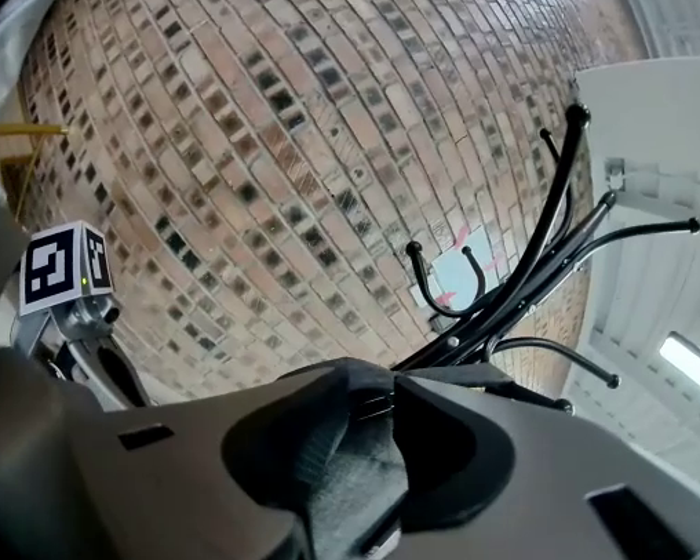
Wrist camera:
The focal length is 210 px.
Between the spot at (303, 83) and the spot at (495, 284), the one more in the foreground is the spot at (303, 83).
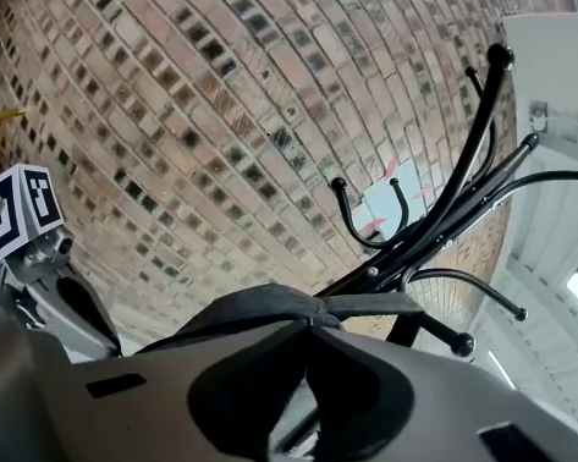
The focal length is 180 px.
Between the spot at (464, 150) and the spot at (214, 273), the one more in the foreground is the spot at (464, 150).
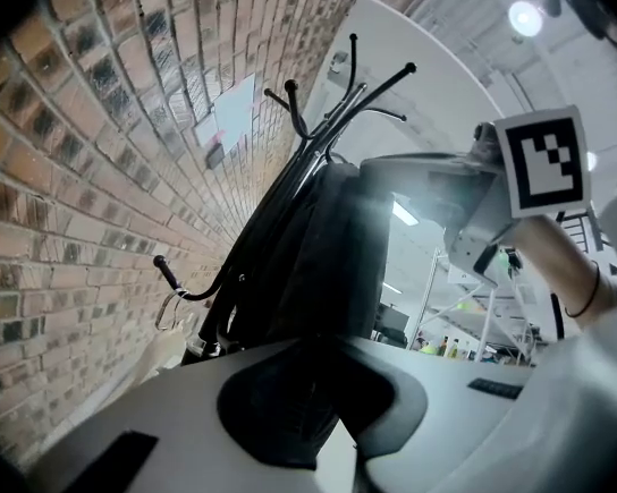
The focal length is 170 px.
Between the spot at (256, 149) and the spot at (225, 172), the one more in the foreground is the spot at (225, 172).
